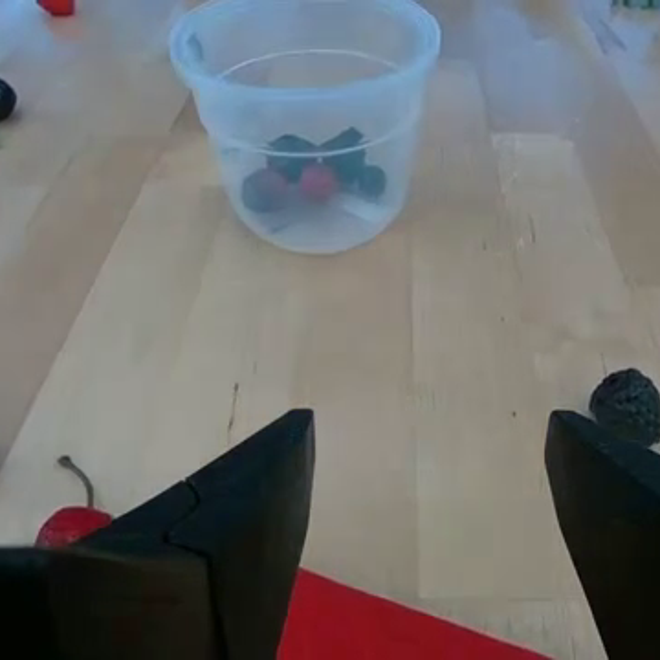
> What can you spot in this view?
gripper jaws, clear tub with small items, cherry with a stem, dark bumpy round object, flat red item, wooden tabletop
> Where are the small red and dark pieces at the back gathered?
inside the clear plastic tub
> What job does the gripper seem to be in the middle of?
probably sorting or picking up small items
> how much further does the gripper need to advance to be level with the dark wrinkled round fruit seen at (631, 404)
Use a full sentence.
The forward distance from the fingertips along the approach axis to the dark wrinkled round fruit seen at (631, 404) is 8.3 cm.
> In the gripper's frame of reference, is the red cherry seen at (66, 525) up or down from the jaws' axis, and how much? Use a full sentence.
Aligning the fingers with the red cherry seen at (66, 525), as seen in the wrist camera, takes a vertical move of 5.0 cm down.
